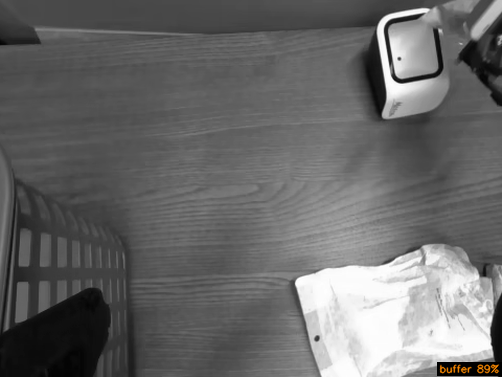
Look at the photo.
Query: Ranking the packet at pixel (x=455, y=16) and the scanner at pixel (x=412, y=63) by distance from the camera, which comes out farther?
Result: scanner
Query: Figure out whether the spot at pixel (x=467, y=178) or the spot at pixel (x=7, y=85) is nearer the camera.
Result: spot at pixel (x=467, y=178)
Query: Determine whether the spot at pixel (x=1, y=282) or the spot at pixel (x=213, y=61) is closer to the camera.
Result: spot at pixel (x=1, y=282)
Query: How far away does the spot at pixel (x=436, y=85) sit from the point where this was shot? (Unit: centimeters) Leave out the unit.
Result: 43.1
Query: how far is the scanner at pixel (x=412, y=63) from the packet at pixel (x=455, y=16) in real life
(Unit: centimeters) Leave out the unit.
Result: 9.3
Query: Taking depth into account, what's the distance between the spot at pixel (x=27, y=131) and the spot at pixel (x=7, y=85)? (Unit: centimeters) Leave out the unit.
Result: 9.2
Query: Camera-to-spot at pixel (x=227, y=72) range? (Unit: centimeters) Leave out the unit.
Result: 53.7
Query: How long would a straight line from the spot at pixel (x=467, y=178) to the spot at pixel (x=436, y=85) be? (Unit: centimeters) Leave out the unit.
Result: 14.1
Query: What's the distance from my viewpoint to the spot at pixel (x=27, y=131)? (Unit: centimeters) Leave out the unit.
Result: 54.6
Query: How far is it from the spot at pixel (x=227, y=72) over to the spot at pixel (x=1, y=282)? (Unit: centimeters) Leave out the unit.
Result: 42.0
